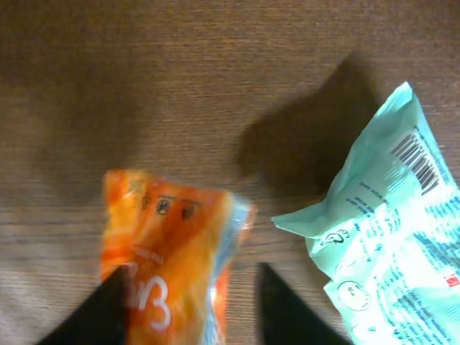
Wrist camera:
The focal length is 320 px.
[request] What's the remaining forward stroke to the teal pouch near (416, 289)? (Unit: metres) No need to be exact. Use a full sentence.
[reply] The approach-axis offset between the TCP and the teal pouch near (416, 289) is 0.03 metres.
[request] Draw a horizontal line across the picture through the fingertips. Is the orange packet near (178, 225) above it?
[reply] Yes.
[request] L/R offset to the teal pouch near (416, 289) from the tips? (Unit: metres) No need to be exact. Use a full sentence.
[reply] Centering the tool tip on the teal pouch near (416, 289) calls for a sideways translation of 0.10 metres to the right.
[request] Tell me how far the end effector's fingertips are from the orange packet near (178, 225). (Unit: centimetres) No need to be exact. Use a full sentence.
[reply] The straight-line distance between the gripper tips and the orange packet near (178, 225) is 2 centimetres.
